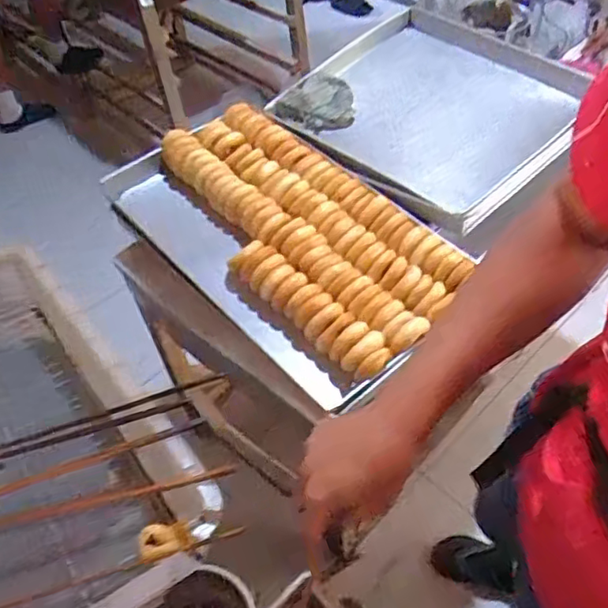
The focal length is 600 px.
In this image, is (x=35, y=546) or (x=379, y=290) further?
(x=379, y=290)

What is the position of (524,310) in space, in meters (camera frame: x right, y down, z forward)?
(0.192, 0.006, 0.519)

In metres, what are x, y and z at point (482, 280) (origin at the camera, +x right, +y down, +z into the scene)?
(0.157, -0.020, 0.526)

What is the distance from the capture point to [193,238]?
110.7 cm

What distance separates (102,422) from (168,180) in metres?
0.582

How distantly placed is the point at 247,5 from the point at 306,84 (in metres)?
1.340

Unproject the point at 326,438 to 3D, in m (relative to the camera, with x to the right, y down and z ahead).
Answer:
(0.020, 0.121, 0.535)

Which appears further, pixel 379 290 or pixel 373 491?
pixel 379 290

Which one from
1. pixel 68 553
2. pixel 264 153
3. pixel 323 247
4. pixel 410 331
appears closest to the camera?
pixel 68 553

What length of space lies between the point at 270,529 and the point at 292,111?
82.0 cm

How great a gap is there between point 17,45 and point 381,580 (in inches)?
96.03

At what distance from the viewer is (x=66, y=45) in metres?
2.563

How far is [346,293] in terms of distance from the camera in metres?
0.947

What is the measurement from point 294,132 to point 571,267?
0.820 m

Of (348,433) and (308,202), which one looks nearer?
(348,433)

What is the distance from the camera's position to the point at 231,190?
3.566 feet

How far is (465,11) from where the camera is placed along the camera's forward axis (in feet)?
8.391

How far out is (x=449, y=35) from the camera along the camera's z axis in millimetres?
2479

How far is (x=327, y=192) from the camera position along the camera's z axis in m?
1.090

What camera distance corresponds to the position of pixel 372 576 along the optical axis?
4.431 ft

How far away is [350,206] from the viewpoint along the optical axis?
1065 mm

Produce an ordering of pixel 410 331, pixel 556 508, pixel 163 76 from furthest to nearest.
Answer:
pixel 163 76 → pixel 410 331 → pixel 556 508

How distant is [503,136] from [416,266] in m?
0.419
